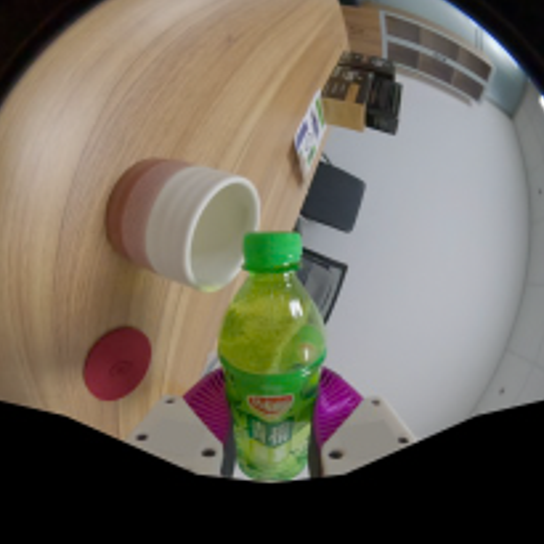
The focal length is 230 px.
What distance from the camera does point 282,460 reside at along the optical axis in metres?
0.11

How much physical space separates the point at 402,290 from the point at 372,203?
0.61m

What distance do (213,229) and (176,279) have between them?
6.5 centimetres

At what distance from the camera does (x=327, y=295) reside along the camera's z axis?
108.3cm

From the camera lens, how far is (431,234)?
127.7 centimetres

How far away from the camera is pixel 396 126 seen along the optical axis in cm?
34.4

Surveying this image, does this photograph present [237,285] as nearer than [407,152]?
Yes

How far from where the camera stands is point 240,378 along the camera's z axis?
0.09m

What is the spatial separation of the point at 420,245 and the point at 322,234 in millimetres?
685

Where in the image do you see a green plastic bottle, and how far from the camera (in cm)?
[272, 343], 8.8 cm

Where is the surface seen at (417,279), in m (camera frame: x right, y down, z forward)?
(0.957, 0.052, 1.303)

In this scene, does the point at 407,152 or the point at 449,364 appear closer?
the point at 449,364

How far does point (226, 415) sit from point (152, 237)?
9.5 cm

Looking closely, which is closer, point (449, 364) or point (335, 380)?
point (335, 380)

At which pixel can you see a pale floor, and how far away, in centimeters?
[452, 242], 122.2 centimeters

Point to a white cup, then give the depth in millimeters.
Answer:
(187, 218), 102 millimeters

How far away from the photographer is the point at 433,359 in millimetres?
1232

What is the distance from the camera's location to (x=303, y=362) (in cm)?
8.9

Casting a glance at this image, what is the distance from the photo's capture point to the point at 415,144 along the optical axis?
1293 mm

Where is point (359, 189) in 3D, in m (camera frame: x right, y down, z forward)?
(0.518, -0.487, 1.244)

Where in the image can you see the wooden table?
[160, 83]
